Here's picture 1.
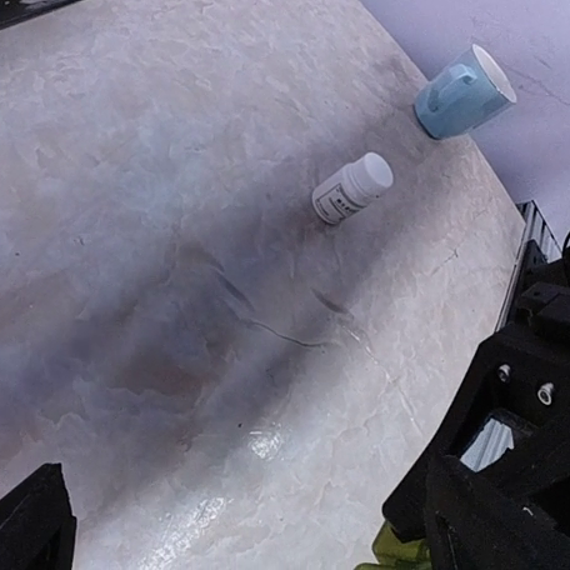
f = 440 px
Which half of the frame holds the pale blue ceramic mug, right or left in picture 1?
right
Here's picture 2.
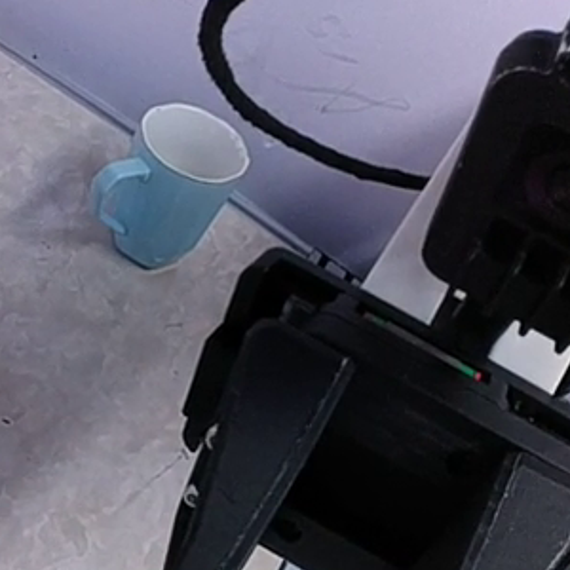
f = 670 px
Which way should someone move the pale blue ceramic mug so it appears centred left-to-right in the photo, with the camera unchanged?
right
